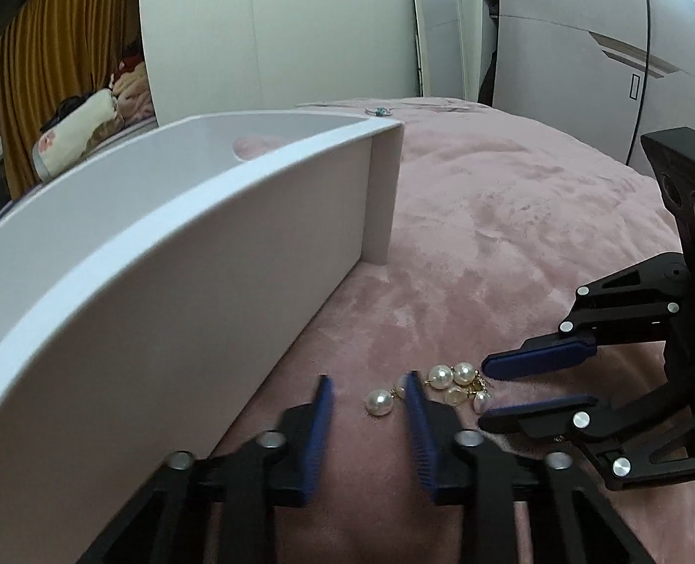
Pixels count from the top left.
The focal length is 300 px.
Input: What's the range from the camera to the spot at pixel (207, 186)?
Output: That's 0.065 metres.
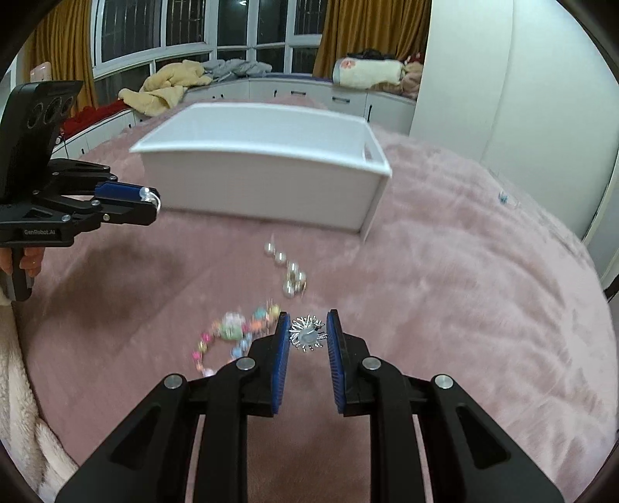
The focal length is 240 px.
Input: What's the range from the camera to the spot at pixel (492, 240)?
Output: That's 0.287 metres.
